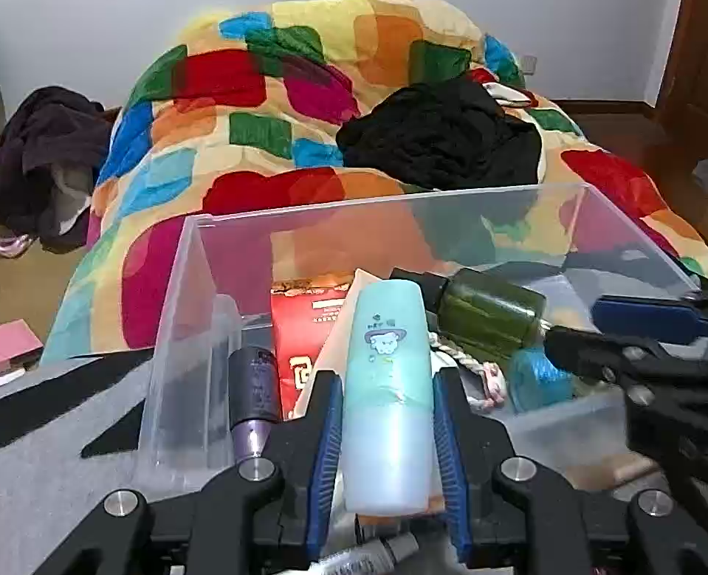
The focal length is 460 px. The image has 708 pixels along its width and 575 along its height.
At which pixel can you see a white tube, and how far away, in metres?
(338,572), 0.156 metres

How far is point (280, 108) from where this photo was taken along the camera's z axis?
68.5cm

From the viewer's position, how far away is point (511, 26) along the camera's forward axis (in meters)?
1.608

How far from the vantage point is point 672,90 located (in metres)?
1.744

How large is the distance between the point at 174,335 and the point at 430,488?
122 millimetres

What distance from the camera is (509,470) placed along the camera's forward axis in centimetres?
7.5

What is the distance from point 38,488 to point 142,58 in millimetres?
1627

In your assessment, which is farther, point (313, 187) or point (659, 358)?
point (313, 187)

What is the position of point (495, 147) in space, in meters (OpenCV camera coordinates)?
(0.221, -0.219, 0.664)

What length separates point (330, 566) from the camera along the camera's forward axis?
15.8 cm

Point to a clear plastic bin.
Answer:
(316, 221)

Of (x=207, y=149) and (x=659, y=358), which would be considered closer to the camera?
(x=659, y=358)

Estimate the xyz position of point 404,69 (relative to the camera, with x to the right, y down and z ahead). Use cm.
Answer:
(9.1, -41.0, 78.1)

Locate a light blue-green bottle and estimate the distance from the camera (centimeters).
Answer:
[387,398], 11.3 centimeters

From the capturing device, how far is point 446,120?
2.169 feet

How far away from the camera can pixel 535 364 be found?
19.9 centimetres

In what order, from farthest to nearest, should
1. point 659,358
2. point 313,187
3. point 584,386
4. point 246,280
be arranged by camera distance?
point 313,187
point 246,280
point 584,386
point 659,358

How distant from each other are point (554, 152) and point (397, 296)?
629 mm

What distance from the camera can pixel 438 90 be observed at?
71.3 centimetres

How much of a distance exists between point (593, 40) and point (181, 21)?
180.8 cm
